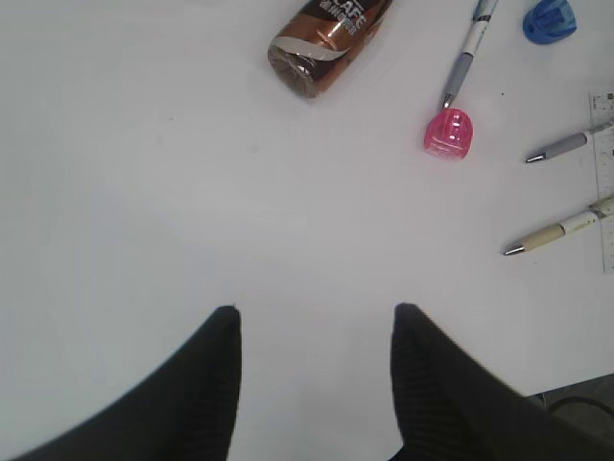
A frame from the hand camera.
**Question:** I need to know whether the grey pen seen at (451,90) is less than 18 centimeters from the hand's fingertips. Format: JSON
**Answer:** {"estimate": false}

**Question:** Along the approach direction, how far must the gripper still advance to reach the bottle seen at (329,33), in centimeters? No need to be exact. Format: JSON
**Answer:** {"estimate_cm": 28}

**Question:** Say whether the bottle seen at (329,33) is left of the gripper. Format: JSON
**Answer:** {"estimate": false}

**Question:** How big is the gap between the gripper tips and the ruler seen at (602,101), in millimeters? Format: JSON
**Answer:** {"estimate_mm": 426}

